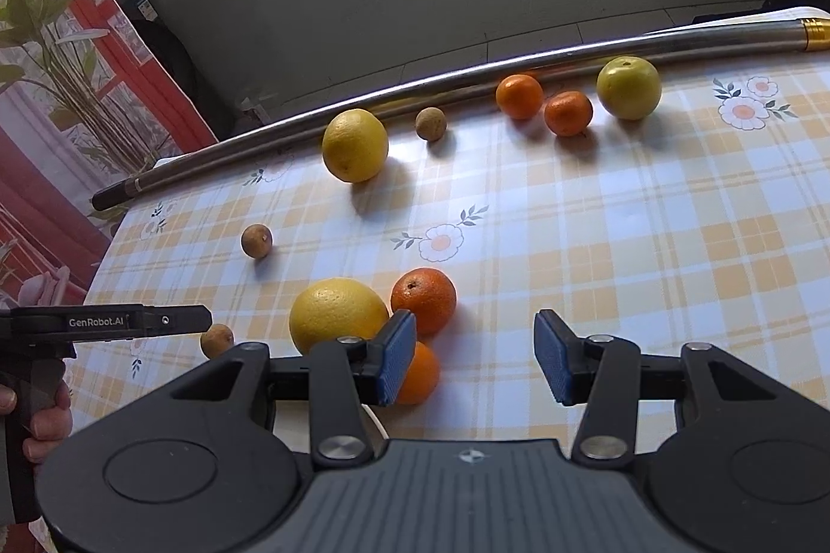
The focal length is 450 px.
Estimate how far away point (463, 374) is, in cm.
23.4
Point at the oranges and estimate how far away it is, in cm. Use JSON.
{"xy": [424, 300], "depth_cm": 23.9}
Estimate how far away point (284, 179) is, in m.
0.41
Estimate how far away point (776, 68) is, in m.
0.30
